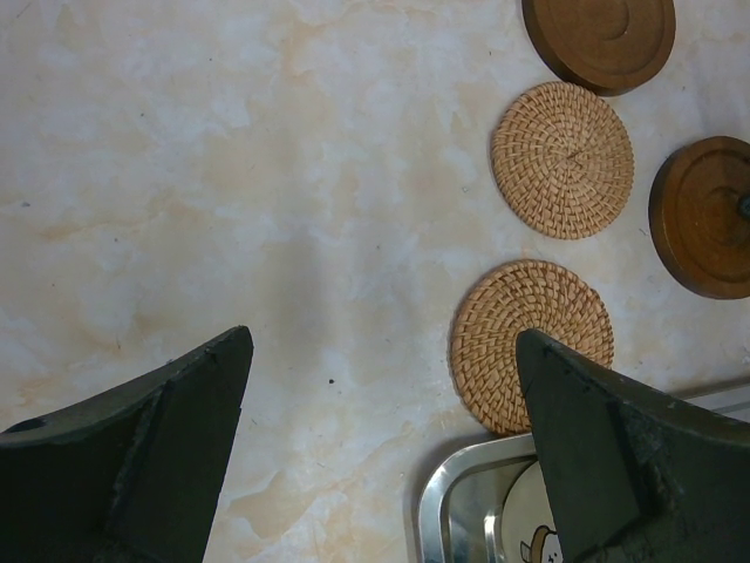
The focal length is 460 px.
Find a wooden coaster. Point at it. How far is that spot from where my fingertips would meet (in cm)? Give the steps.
Where the fingertips would meet: pixel (384, 341), depth ≈ 14.9 cm
Wooden coaster: pixel (701, 184), depth ≈ 30.1 cm
Ahead = object depth − fingertip depth = 30.1 − 14.9 = 15.2 cm
Right of the fingertips ≈ 21.2 cm
Down from the fingertips ≈ -8.4 cm
Total distance = √(ahead² + right² + down²) = √(15.2² + 21.2² + (-8.4)²) = 27.4 cm
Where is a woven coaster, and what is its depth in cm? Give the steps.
Pixel: (560, 143)
Opposite edges: (510, 107), (618, 215)
Size in pixels = √((618 − 510)² + (215 − 107)²) = 153 px
Real size ≈ 9.7 cm
Distance = focal length × real size / size in pixels = 460 × 9.7 / 153 = 29.2 cm
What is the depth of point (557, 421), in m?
0.114
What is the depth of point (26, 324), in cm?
20.6
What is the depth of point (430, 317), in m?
0.256
